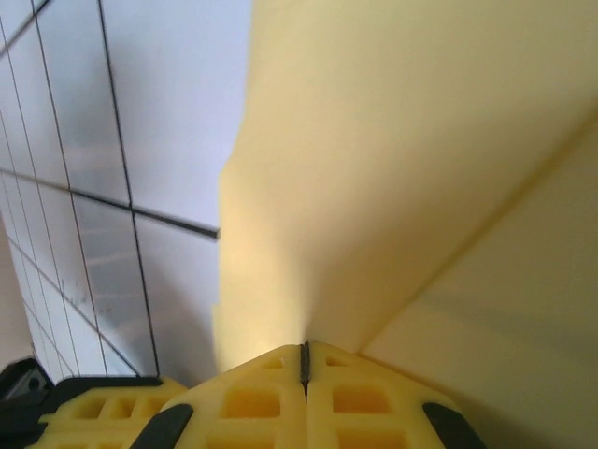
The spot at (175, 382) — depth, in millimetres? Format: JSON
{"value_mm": 146}
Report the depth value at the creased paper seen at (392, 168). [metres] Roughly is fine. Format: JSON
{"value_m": 0.07}
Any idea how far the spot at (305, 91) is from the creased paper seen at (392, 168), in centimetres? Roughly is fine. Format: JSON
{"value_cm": 3}
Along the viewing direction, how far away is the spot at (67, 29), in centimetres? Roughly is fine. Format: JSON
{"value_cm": 17}
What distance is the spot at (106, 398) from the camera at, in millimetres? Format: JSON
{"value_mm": 136}
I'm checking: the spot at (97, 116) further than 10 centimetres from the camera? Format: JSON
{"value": true}
